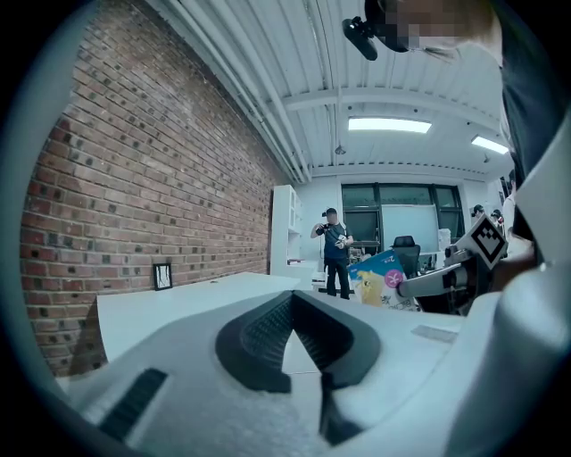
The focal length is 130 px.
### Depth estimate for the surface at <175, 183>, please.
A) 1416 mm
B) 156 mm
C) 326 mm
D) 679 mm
D) 679 mm

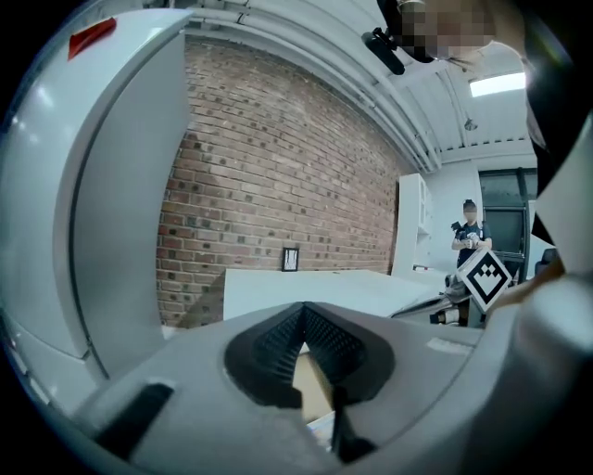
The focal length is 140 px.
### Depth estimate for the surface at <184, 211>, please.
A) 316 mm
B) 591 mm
B) 591 mm

